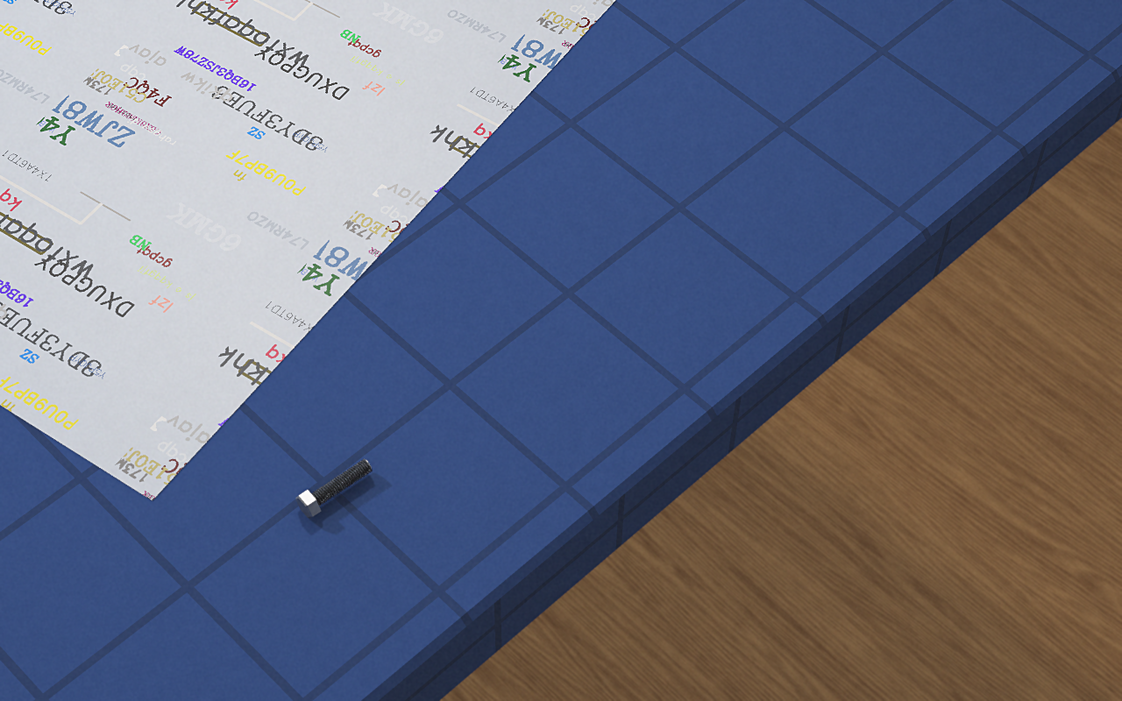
**Question:** Let me know the depth of the bolt at pixel (x=331, y=488). I need it in cm.
**Answer:** 51.2

**Question:** What depth would a depth sensor at the camera report for the spot at (x=87, y=60), in cm?
**Answer:** 60.2

**Question:** The spot at (x=516, y=53) — depth, in cm?
**Answer:** 60.5

